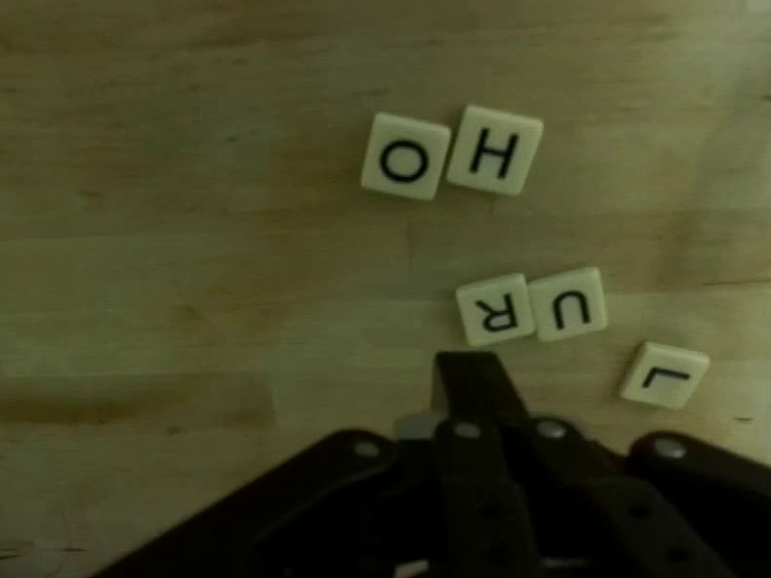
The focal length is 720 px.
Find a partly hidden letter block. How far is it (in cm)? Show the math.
Position in the image: (668, 367)
Edge pixels: (631, 369), (697, 383)
Size in the image = √((697 - 631)² + (383 - 369)²) = 67 px
Real size ≈ 2.0 cm
Distance = focal length · real size / size in the image = 720 · 2.0 / 67 = 21.5 cm
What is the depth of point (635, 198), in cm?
18.0
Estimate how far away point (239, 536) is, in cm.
9.8
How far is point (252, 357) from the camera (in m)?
0.21
